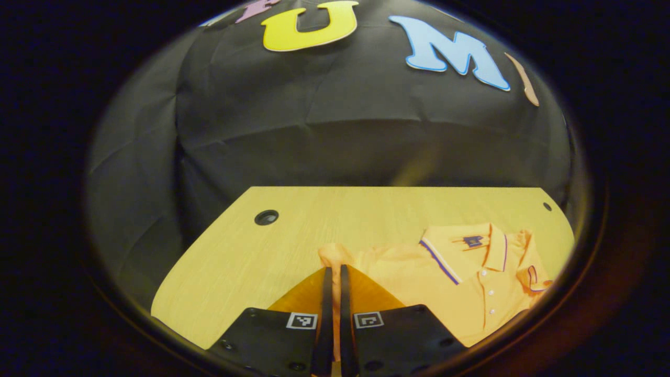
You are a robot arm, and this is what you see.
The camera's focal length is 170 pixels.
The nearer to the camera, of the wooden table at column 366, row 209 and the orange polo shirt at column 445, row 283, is the orange polo shirt.
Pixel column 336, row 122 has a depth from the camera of 15.9 inches.
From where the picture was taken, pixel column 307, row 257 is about 9.1 inches away.
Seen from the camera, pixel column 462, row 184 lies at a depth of 15.4 inches.
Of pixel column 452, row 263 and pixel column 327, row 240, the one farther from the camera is pixel column 327, row 240.
